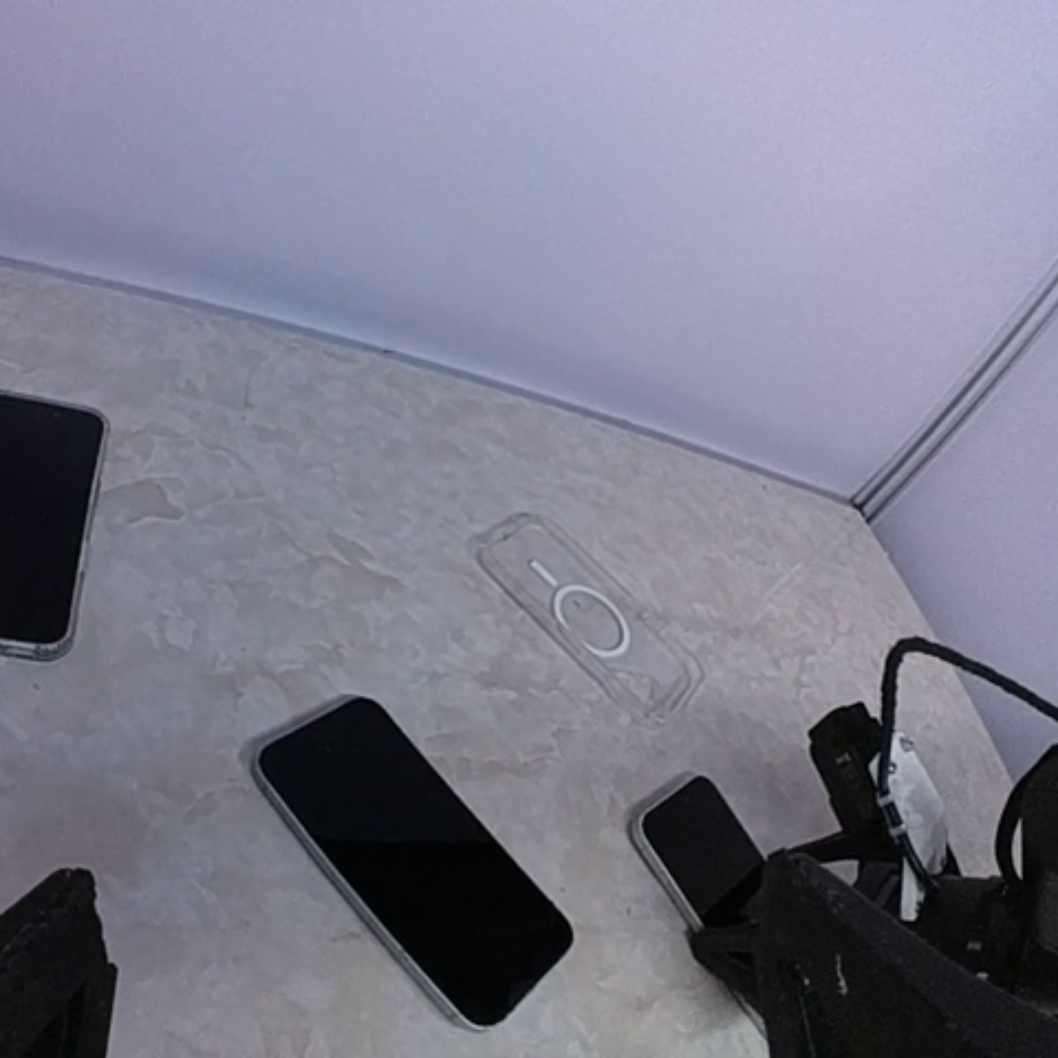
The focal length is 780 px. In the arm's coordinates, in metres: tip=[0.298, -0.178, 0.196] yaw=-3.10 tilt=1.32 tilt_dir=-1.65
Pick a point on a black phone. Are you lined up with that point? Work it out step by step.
Black phone: at (691, 838)
Going straight down, the gripper lands: below the image
Error right in the image ≈ 0.241 m
Error up in the image ≈ 0.128 m
Image right, in the arm's axes = (cos(yaw), sin(yaw)) = (cos(-3.10), sin(-3.10)) = (-0.999, -0.042)
Image up, in the arm's axes = (-sin(yaw), cos(yaw)) = (0.042, -0.999)
Move = error right * image right + error up * image up = 0.241 * (-0.999, -0.042) + 0.128 * (0.042, -0.999) = (-0.235, -0.138) m
Target = tip + move = (0.298, -0.178) + (-0.235, -0.138) = (0.063, -0.316) m
Length of the move = sqrt((-0.235)^2 + (-0.138)^2) = 0.273 m
Lined up (within 0.02 m)? 0.273 >= 0.02, so no
